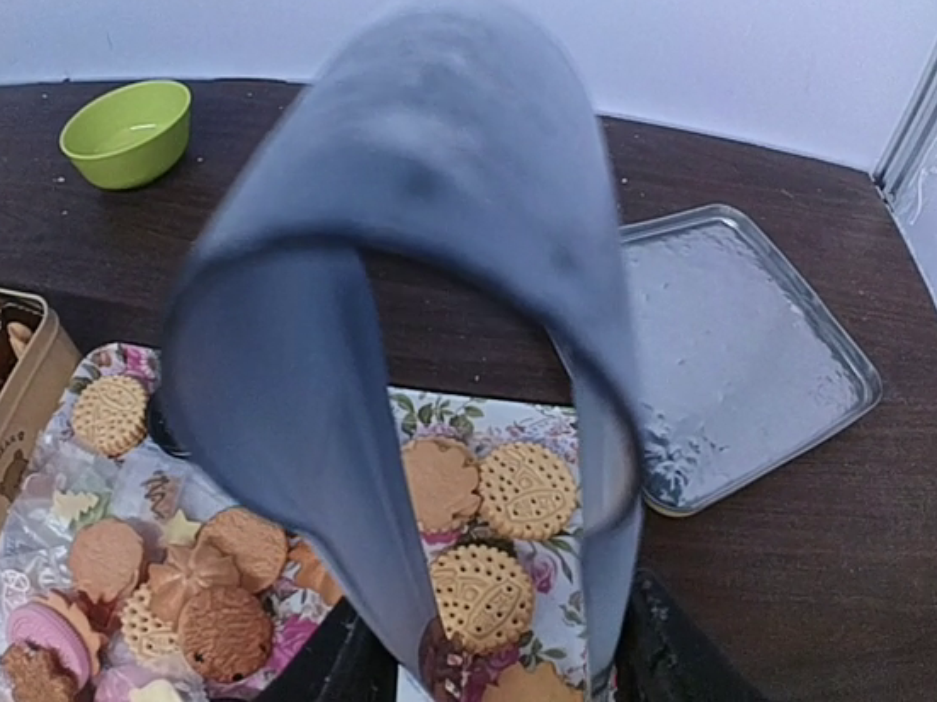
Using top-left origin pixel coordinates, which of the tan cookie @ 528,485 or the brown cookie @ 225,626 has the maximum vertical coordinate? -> The brown cookie
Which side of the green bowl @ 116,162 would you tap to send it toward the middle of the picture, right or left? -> Left
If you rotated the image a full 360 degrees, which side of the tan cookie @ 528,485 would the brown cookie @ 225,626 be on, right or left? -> Left
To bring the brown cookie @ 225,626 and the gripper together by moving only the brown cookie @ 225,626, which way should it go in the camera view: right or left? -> Right
